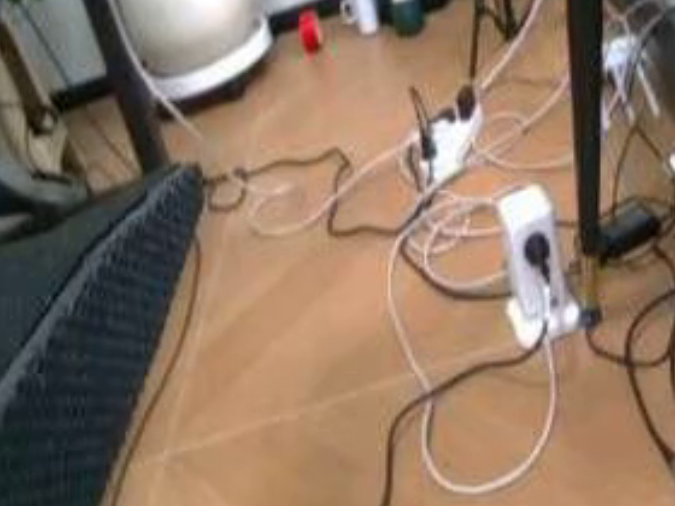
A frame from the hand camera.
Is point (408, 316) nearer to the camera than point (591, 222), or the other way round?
point (591, 222)
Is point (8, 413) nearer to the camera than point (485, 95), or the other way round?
point (8, 413)
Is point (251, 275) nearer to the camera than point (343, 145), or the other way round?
point (251, 275)
